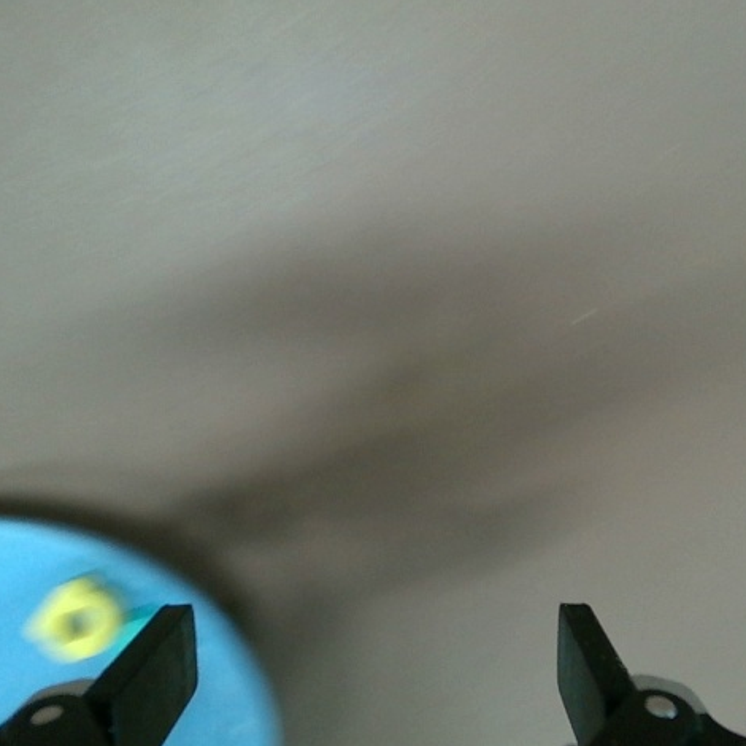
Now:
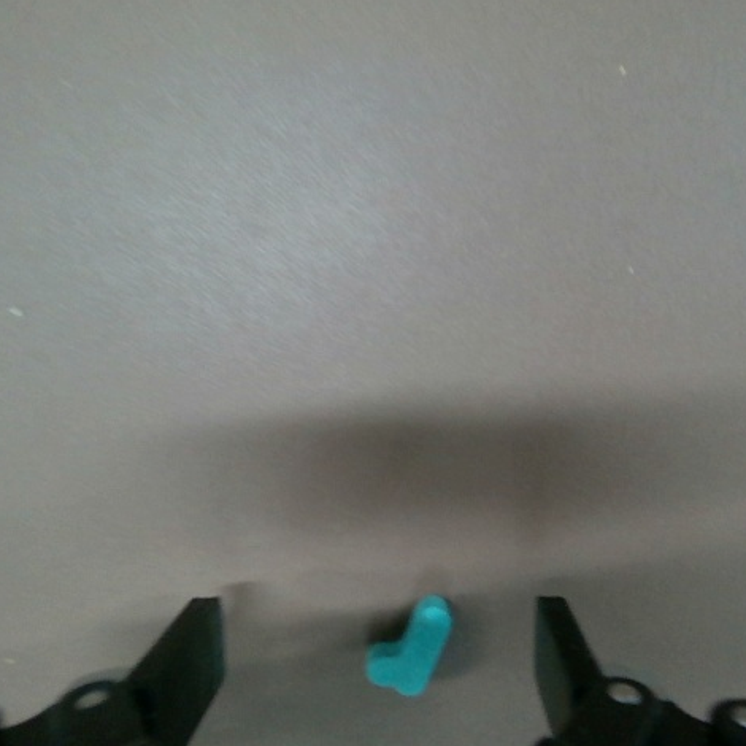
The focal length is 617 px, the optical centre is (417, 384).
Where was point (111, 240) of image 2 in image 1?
[632, 255]
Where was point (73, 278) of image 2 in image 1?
[610, 285]
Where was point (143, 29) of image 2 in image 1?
[643, 106]
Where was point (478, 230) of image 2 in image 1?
out of view
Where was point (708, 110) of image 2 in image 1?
out of view
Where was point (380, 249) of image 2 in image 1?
out of view
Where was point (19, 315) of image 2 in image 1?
[579, 317]
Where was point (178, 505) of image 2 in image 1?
[680, 411]
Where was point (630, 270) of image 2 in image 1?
out of view
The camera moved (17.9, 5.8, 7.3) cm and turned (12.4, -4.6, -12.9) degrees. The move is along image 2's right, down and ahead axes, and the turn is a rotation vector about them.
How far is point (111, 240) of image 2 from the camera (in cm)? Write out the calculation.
Match in image 1: (632, 255)
Lens distortion: small
Without the rotation = (632, 255) rotated by (-12.4, 4.6, 12.9) degrees = (695, 445)
Shift in x = 695 − 111 = 584 px
Pixels from centre = 695 − 417 = 278 px
Depth = (focal length × move right − pixels from centre × move ahead) ÷ shift = (617 × 17.9 − 278 × 7.3) ÷ 584 = (11044.3 − 2029.4) ÷ 584 = 9014.9 ÷ 584 = 15.4 cm
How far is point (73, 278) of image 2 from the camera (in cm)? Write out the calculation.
Match in image 1: (610, 285)
Lens distortion: small
Without the rotation = (610, 285) rotated by (-12.4, 4.6, 12.9) degrees = (668, 470)
Shift in x = 668 − 73 = 595 px
Pixels from centre = 668 − 417 = 251 px
Depth = (focal length × move right − pixels from centre × move ahead) ÷ shift = (617 × 17.9 − 251 × 7.3) ÷ 595 = (11044.3 − 1832.3) ÷ 595 = 9212 ÷ 595 = 15.5 cm
